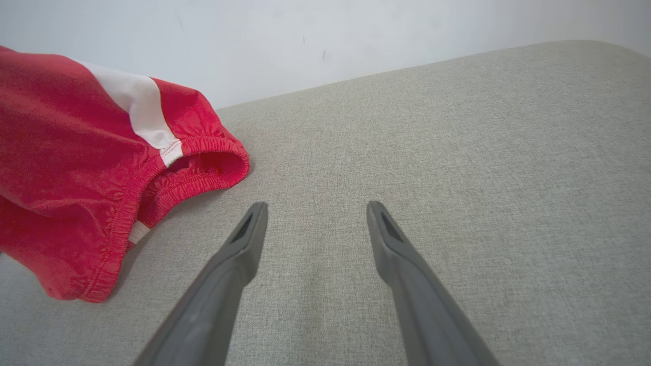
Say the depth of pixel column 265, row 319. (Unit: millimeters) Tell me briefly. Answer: The estimated depth of pixel column 265, row 319 from the camera is 155 millimeters.
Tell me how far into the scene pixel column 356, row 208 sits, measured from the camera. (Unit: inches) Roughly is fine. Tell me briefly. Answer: Looking through the camera, pixel column 356, row 208 is about 7 inches away.
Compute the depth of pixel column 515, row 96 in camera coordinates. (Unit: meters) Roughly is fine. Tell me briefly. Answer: The z-distance from the camera to pixel column 515, row 96 is 0.24 meters.
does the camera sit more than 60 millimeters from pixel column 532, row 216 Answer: yes
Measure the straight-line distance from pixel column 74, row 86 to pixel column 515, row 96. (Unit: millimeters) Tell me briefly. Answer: Pixel column 74, row 86 and pixel column 515, row 96 are 368 millimeters apart.
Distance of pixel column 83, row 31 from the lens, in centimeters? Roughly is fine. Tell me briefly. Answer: From where the picture was taken, pixel column 83, row 31 is about 49 centimeters away.
